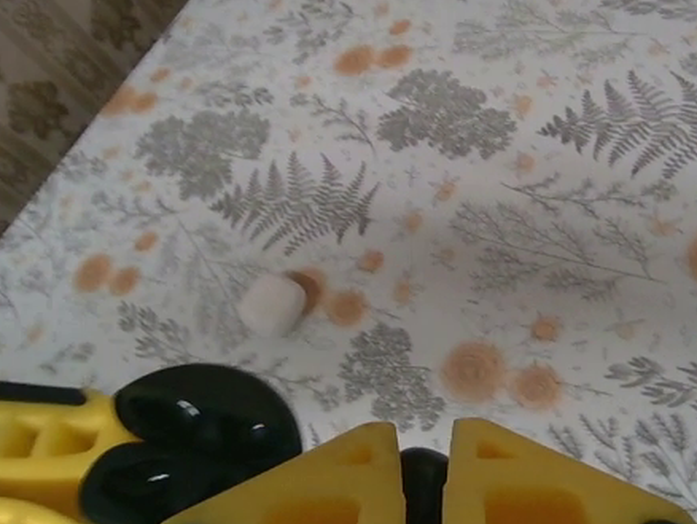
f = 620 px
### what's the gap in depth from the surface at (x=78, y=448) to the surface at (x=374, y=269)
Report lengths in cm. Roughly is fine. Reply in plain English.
It's 29 cm farther away.

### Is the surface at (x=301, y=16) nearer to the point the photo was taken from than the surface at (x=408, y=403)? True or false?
false

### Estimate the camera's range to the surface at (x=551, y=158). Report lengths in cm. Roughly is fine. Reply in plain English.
45 cm, roughly.

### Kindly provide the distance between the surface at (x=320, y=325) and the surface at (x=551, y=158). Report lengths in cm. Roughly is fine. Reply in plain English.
My estimate is 21 cm.

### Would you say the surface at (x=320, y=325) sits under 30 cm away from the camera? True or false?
false

